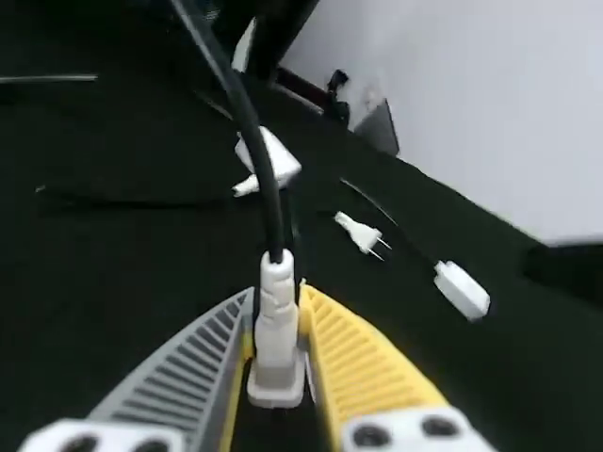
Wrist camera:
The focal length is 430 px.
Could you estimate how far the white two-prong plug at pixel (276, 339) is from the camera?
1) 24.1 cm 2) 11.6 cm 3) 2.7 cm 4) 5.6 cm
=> 2)
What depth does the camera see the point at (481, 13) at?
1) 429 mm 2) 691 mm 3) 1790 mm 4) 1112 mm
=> 4)
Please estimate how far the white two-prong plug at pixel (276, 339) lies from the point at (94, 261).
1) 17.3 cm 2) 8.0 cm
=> 1)
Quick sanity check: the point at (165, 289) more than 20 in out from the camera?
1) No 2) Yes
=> 1)
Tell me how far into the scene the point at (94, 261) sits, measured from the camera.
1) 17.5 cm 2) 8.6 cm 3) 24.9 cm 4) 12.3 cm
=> 3)
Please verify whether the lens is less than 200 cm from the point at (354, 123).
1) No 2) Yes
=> 2)
